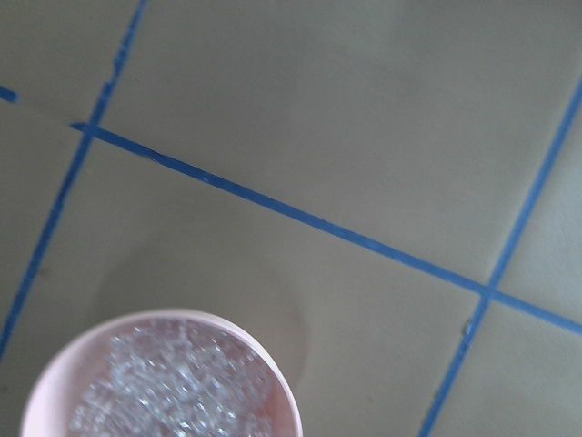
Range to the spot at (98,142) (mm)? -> The spot at (98,142) sits about 385 millimeters away.
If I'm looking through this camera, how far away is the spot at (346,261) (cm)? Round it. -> I'd say 40 centimeters.
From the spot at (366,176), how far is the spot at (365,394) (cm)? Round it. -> Roughly 21 centimeters.
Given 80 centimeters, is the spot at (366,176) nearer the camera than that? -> Yes.
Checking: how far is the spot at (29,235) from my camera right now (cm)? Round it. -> Estimated at 39 centimeters.
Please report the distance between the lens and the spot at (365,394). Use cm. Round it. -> Looks like 41 centimeters.
